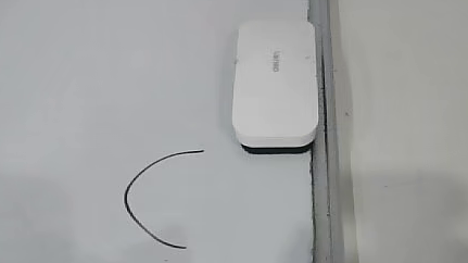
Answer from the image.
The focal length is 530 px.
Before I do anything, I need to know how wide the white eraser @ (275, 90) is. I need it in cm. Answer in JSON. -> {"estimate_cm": 5.9}
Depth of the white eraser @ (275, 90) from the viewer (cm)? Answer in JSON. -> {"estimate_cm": 37.9}
